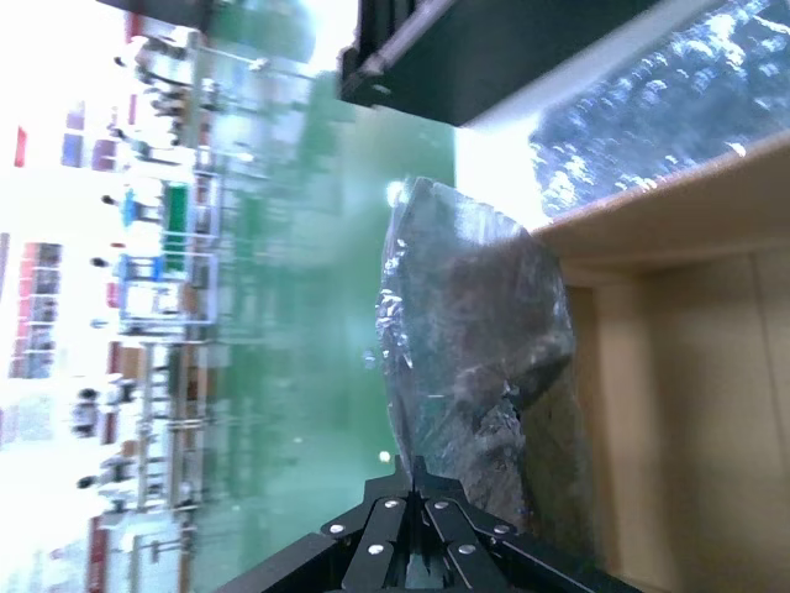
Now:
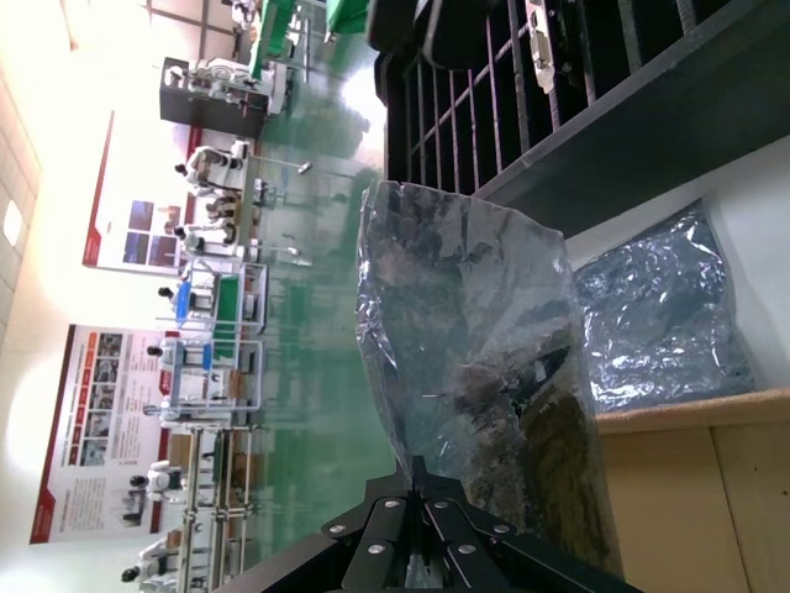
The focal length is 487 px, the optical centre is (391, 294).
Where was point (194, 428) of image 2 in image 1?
[145, 341]
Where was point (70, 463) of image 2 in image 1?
[15, 376]
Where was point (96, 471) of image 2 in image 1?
[43, 384]
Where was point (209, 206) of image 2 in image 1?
[152, 103]
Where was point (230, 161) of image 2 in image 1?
[176, 50]
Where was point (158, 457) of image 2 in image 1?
[108, 370]
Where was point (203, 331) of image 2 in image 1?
[151, 243]
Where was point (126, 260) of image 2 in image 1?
[63, 163]
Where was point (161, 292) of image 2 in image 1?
[102, 199]
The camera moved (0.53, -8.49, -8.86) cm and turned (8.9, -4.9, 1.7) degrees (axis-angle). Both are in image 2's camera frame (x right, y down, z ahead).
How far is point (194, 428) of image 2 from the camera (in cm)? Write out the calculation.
In image 1: (145, 341)
Lens distortion: small
With the camera's turn undone = (145, 341) rotated by (-8.9, 4.9, -1.7) degrees = (192, 423)
Shift in y = 423 - 428 = -5 px, too small to triangulate
Depth by eye ≈ 606.6 cm
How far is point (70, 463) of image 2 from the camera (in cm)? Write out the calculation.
In image 1: (15, 376)
Lens distortion: small
With the camera's turn undone = (15, 376) rotated by (-8.9, 4.9, -1.7) degrees = (68, 460)
Shift in y = 460 - 463 = -3 px, too small to triangulate
Depth by eye ≈ 632.5 cm
